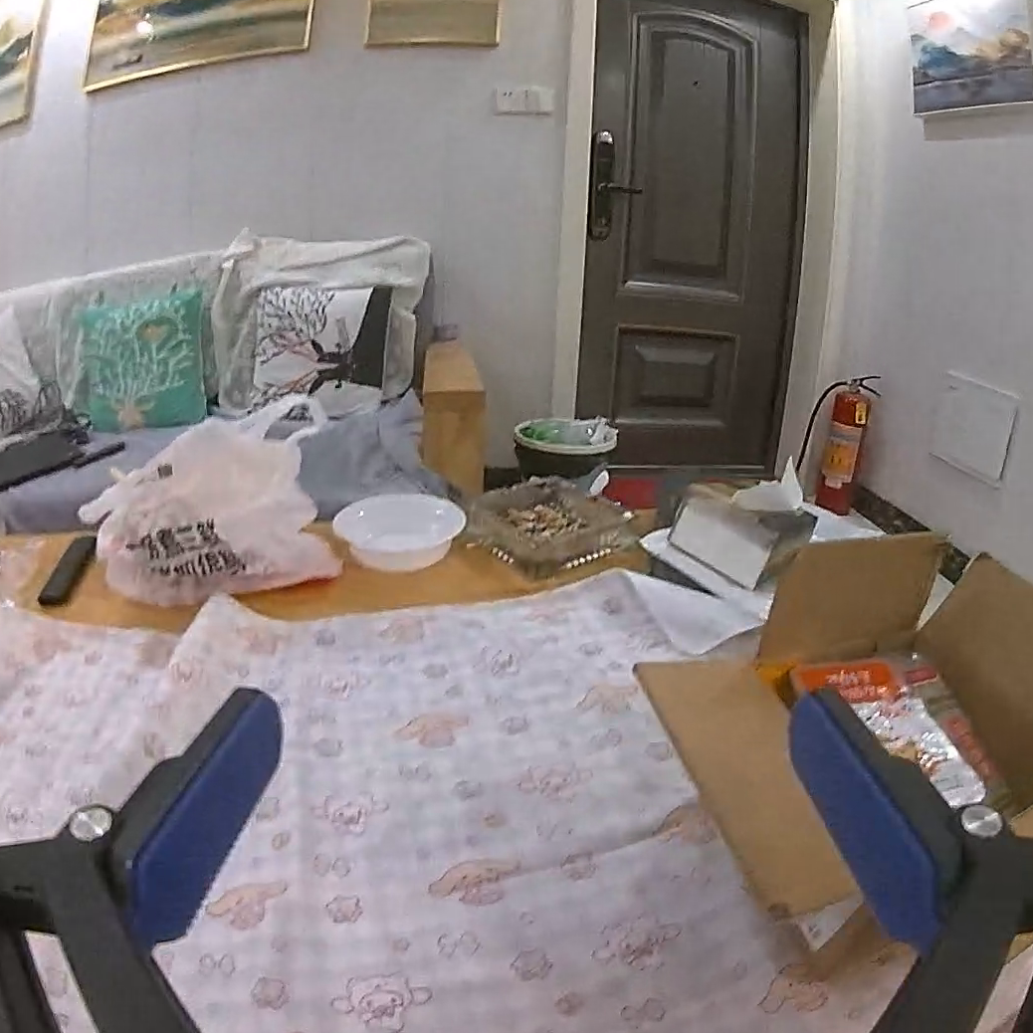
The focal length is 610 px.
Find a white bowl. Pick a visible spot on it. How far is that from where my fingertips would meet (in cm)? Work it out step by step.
Where the fingertips would meet: pixel (535, 674), depth ≈ 13.1 cm
White bowl: pixel (397, 530), depth ≈ 64.6 cm
Ahead = object depth - fingertip depth = 64.6 - 13.1 = 51.5 cm
Right of the fingertips ≈ -14.9 cm
Down from the fingertips ≈ -1.8 cm
Total distance = sqrt(ahead^2 + right^2 + down^2) = sqrt(51.5^2 + (-14.9)^2 + (-1.8)^2) = 53.6 cm
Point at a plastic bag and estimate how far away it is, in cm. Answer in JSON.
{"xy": [215, 513], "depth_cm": 47.7}
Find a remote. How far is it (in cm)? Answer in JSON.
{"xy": [82, 548], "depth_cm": 59.1}
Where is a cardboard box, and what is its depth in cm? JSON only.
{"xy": [1022, 666], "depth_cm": 26.7}
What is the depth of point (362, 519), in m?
0.66
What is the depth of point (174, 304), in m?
1.41
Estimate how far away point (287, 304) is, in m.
1.50
